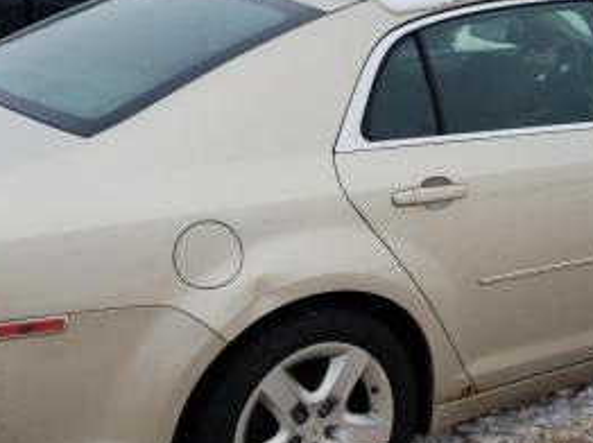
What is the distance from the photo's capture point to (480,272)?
3198mm

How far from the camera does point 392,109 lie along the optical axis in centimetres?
315

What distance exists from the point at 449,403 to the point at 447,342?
0.22 metres

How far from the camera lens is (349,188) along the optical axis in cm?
297

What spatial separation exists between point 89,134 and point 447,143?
0.98 meters

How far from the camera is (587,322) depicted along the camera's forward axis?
3503mm

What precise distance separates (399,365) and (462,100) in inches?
31.2

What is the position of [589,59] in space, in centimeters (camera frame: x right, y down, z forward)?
(94, -52, 361)

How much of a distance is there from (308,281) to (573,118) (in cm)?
113

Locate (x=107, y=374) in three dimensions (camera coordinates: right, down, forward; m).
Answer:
(-0.44, 0.36, 2.70)

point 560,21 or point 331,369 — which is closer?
point 331,369

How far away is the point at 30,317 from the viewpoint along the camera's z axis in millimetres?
2594

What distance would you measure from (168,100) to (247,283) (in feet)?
1.76

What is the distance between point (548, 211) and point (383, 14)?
2.44ft

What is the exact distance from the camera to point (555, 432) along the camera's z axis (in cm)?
378

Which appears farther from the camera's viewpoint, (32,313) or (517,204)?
(517,204)

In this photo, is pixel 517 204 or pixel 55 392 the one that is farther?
pixel 517 204

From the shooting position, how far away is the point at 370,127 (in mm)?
3091

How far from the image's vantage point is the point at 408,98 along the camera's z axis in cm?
319

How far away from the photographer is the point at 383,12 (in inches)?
127

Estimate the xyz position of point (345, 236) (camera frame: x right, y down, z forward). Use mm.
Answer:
(126, 38, 2935)
